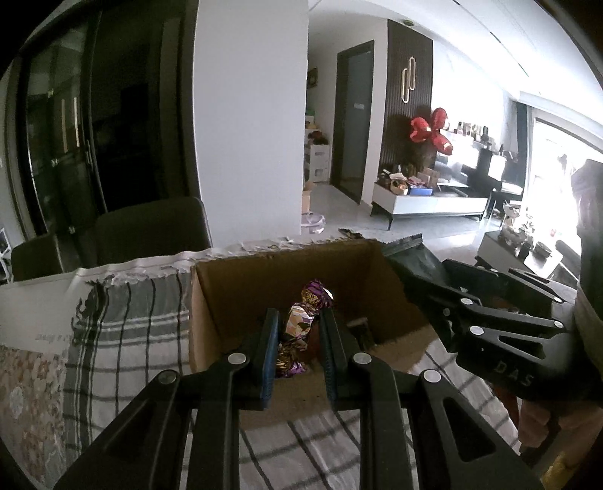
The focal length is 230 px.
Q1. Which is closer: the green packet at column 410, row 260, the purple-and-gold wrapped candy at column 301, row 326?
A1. In the comparison between the green packet at column 410, row 260 and the purple-and-gold wrapped candy at column 301, row 326, the closer to the camera is the purple-and-gold wrapped candy.

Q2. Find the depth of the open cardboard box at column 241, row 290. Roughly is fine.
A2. Relative to the camera, the open cardboard box at column 241, row 290 sits at a depth of 27 centimetres.

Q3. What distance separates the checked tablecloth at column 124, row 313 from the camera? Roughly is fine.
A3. The camera is separated from the checked tablecloth at column 124, row 313 by 34 centimetres.

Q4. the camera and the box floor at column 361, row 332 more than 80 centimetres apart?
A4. No.

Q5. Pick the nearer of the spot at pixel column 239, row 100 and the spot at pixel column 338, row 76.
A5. Comparing the spot at pixel column 239, row 100 with the spot at pixel column 338, row 76, the nearer to the camera is the spot at pixel column 239, row 100.

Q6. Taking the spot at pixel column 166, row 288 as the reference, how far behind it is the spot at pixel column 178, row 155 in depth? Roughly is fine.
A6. In this image, the spot at pixel column 178, row 155 is behind the spot at pixel column 166, row 288 by roughly 68 centimetres.

